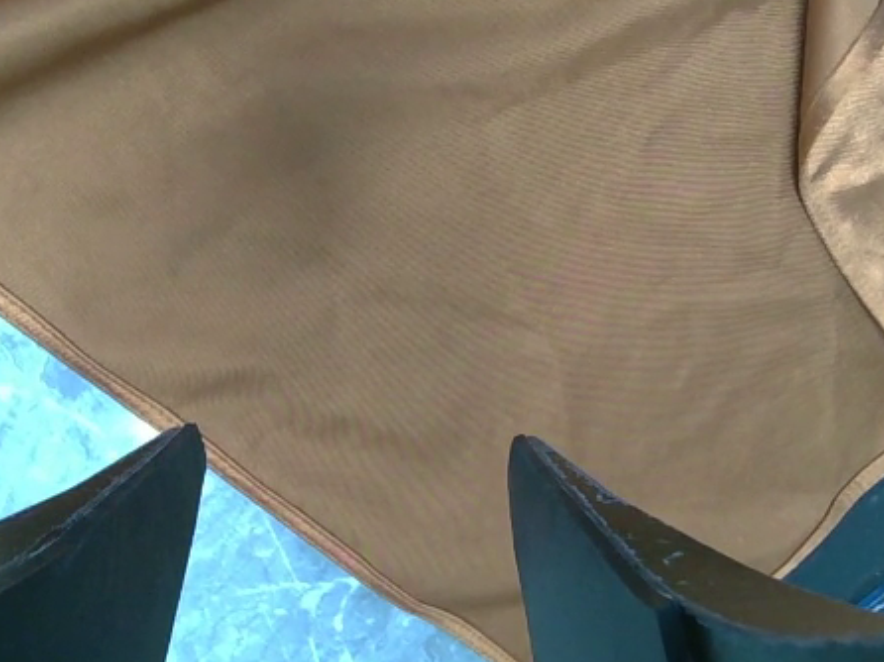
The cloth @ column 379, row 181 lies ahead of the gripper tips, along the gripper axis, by 11.9 cm.
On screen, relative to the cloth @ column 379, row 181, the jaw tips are lower.
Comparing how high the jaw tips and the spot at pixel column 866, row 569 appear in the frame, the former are higher.
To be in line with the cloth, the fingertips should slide 0.3 cm right.
